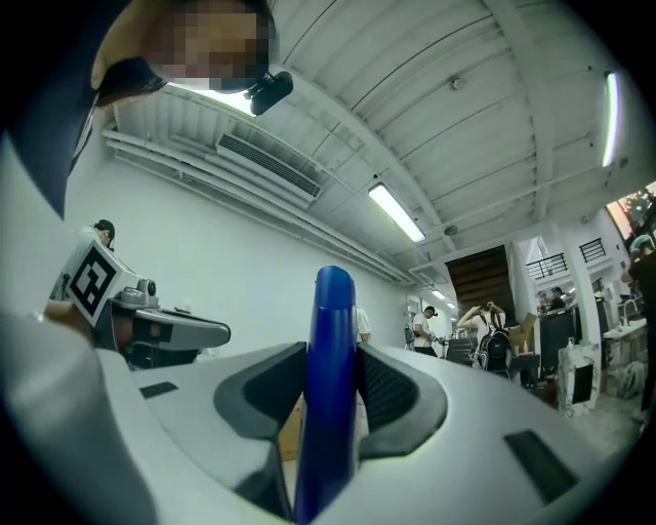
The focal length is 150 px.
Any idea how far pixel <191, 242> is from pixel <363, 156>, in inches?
88.3
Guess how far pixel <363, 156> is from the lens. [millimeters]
1476
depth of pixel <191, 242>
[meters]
1.485
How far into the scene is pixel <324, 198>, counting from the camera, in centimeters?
211.3
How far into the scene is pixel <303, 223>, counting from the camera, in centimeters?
212.8
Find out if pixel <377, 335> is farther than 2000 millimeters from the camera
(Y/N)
Y
